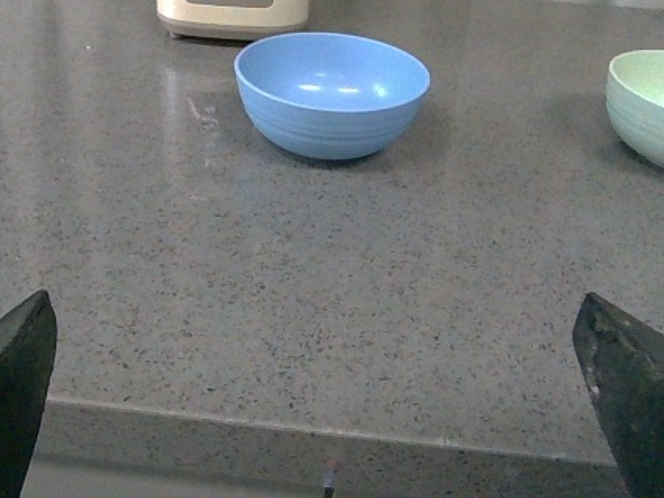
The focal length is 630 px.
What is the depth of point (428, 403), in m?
0.26
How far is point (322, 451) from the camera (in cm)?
25.3
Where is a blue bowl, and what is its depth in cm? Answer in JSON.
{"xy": [330, 96], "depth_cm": 49.2}
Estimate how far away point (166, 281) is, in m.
0.32
